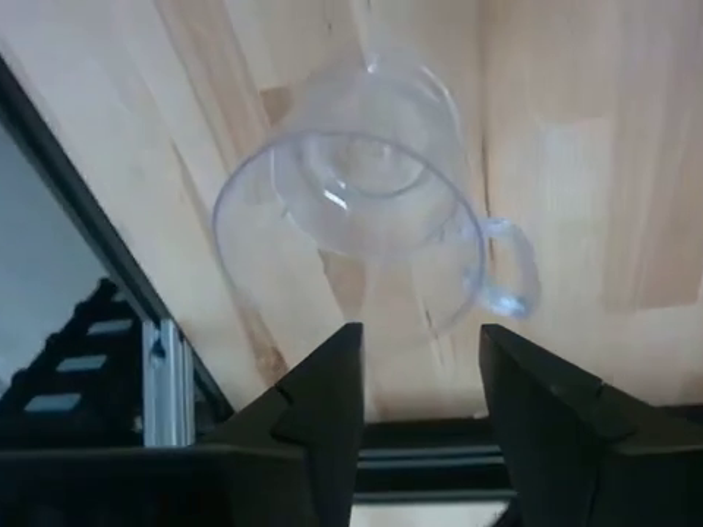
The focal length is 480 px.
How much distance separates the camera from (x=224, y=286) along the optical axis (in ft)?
0.85

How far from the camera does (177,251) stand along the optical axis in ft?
0.82

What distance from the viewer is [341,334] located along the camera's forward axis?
10.0cm

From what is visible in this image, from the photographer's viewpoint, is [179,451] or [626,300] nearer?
[179,451]

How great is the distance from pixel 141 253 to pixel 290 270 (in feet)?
0.26

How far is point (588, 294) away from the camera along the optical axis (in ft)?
0.73

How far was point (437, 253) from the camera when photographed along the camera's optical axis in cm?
22.4

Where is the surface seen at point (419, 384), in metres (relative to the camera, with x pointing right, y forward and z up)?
(0.041, 0.284, -0.072)

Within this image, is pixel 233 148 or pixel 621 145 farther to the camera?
pixel 233 148

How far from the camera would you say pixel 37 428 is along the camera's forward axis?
375 mm

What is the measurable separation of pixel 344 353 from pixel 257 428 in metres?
0.03

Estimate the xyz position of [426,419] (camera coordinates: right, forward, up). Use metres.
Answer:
(0.049, 0.305, -0.101)

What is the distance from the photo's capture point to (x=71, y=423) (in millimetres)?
371

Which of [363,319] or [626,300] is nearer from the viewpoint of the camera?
[626,300]

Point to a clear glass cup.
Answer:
(355, 205)

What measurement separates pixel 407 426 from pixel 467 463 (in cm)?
4.5

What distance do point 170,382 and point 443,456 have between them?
0.17 meters

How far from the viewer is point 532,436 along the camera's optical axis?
78 mm
